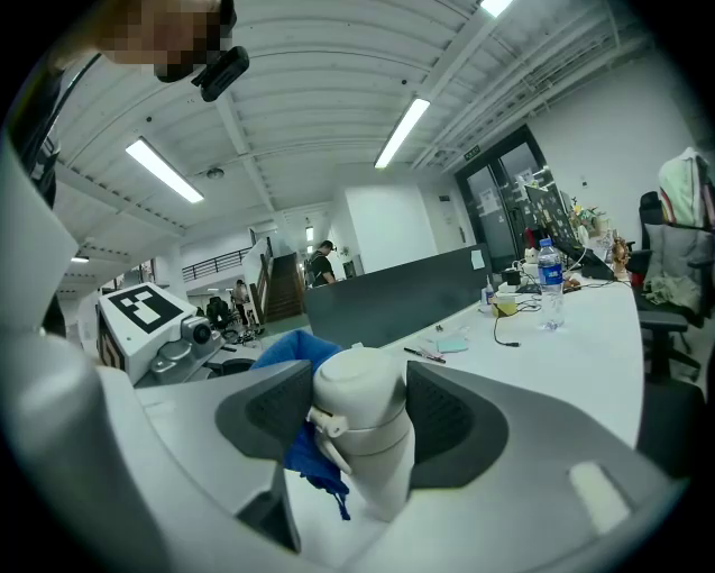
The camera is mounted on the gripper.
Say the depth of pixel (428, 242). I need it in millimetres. 2801 millimetres.
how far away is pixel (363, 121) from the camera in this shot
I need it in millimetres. 1645 millimetres.
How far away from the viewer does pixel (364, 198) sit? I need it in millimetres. 2545 millimetres.
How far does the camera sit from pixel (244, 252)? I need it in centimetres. 753.8 centimetres.
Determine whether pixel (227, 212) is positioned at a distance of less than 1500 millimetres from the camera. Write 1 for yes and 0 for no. 0
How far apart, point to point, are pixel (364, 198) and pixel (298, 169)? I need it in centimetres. 116.4 centimetres.
